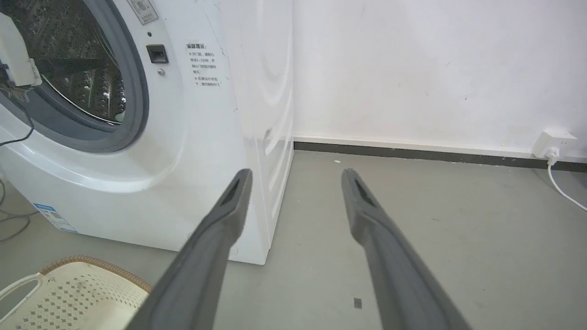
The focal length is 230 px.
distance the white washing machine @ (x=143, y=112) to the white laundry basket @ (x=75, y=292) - 42.3 cm
